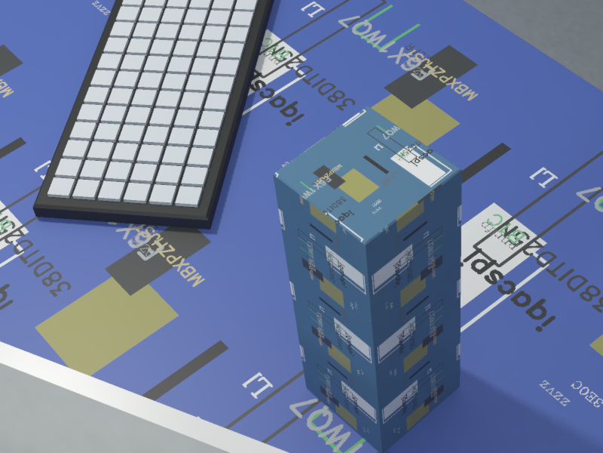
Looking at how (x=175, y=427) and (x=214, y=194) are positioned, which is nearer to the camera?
(x=175, y=427)

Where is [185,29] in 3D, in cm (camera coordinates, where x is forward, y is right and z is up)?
(101.5, -9.3, 15.7)

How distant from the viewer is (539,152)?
3.014 feet

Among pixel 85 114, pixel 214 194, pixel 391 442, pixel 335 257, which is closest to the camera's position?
pixel 335 257

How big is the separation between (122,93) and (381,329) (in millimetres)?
378

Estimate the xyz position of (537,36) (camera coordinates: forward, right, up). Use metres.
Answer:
(1.990, 0.370, 0.296)

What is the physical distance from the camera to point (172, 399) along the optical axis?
0.809 metres

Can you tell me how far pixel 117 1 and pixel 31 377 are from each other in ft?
1.480

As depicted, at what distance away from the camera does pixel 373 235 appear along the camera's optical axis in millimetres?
620

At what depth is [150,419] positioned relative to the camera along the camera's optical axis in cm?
65.9

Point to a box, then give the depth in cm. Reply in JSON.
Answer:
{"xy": [374, 273], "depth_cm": 64.0}

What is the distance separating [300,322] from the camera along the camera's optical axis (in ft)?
2.447

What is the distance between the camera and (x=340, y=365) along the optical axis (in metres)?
0.736

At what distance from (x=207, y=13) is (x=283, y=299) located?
0.290 meters

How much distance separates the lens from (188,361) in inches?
32.56

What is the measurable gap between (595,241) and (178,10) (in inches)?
15.35

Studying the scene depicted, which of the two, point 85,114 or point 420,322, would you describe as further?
point 85,114

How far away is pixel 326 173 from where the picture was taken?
2.133ft
